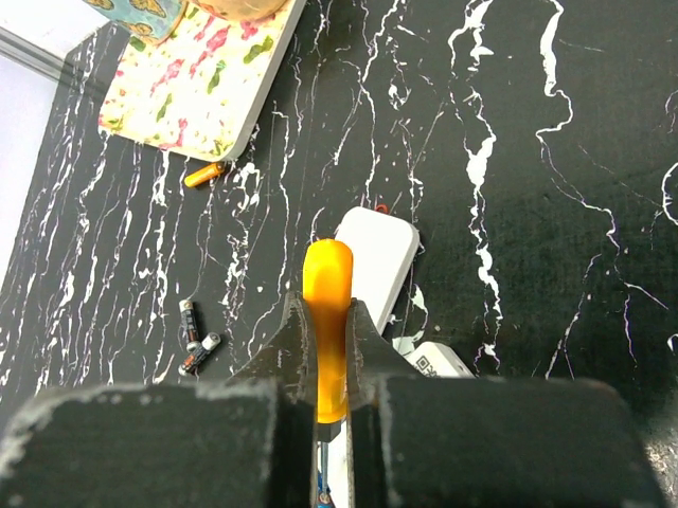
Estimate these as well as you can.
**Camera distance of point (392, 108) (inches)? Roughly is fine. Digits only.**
10

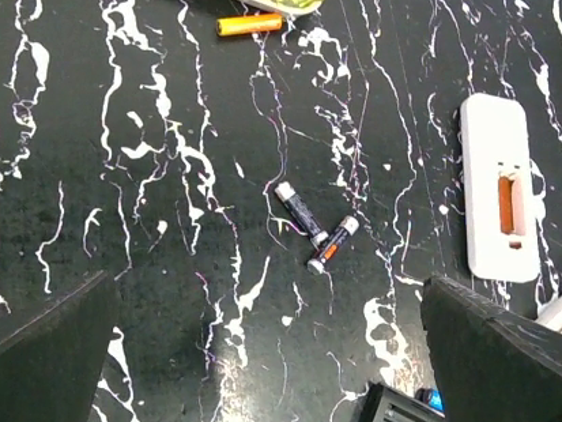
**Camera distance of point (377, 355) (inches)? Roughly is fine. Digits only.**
13

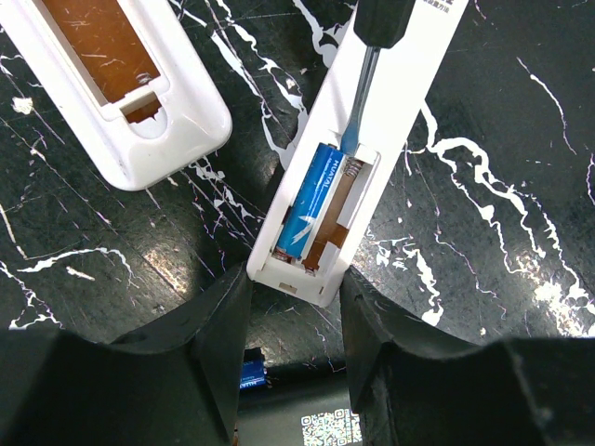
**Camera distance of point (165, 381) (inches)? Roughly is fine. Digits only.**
2

